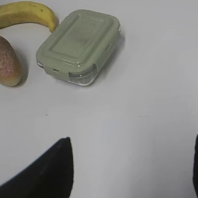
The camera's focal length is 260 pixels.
How long is a straight line from the fingertips to the lunch box near 79,45?
31.7 cm
